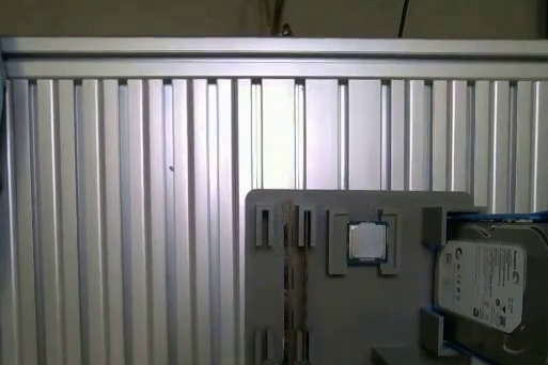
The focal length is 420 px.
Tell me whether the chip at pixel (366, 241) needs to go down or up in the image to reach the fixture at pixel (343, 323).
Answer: down
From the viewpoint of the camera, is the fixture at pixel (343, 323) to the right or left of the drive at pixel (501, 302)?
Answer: left
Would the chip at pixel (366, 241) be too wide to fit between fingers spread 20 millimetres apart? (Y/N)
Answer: Y
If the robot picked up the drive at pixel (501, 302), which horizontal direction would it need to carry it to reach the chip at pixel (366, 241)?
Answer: left
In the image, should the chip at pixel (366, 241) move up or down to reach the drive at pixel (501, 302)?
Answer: down
